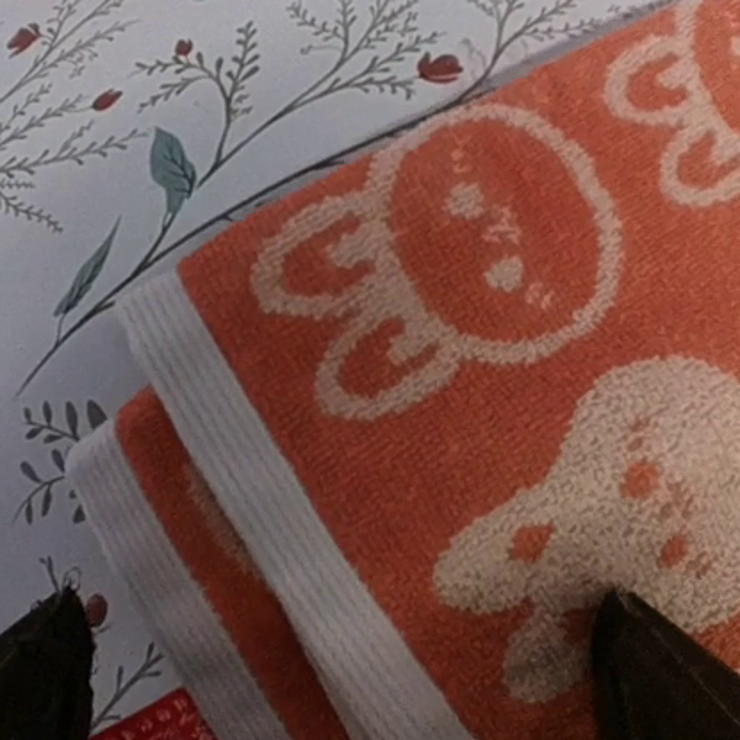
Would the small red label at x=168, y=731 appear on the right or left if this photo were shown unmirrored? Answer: left
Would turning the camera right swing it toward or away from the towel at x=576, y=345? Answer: toward
